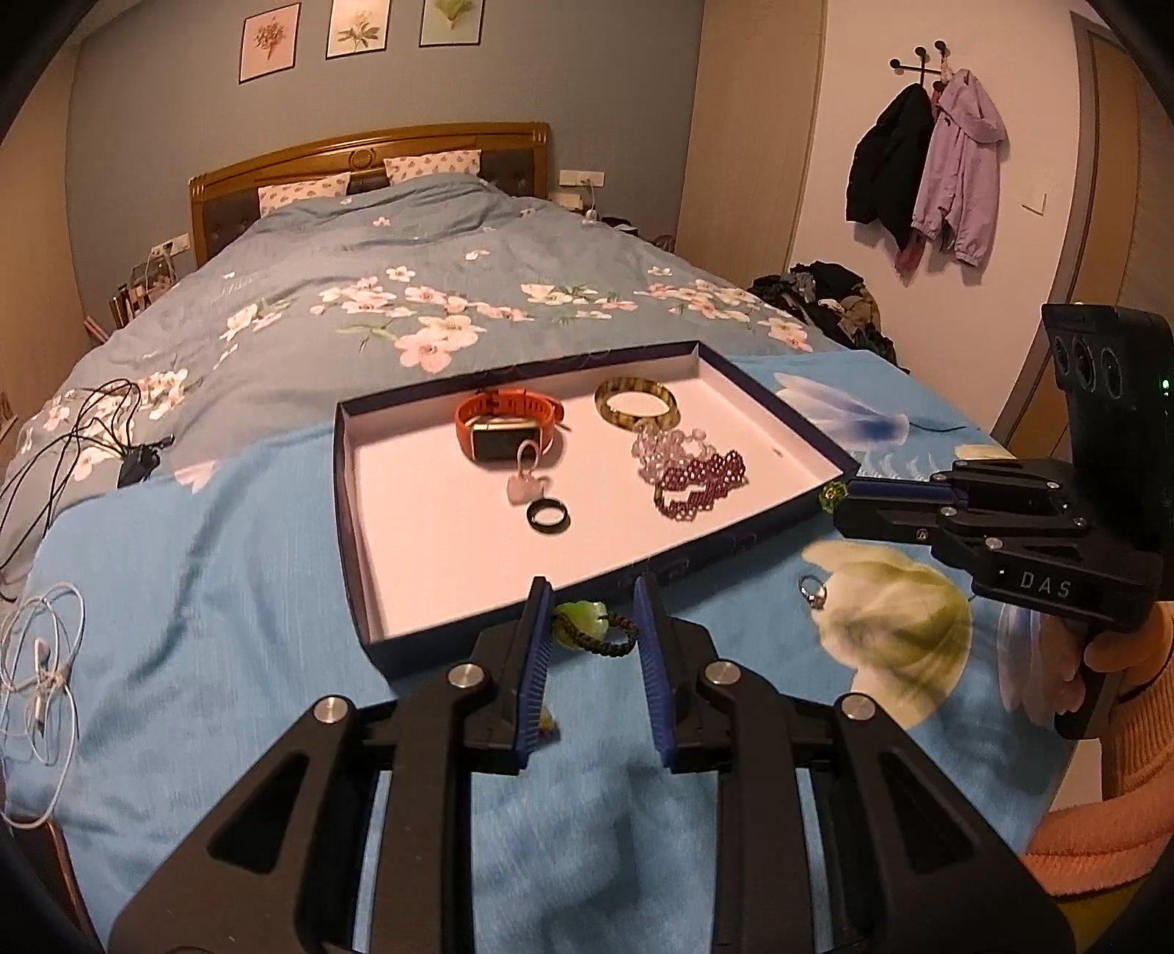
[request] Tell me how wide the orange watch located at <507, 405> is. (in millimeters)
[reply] 63 millimeters
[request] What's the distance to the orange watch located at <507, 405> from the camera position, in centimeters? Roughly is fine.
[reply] 31 centimeters
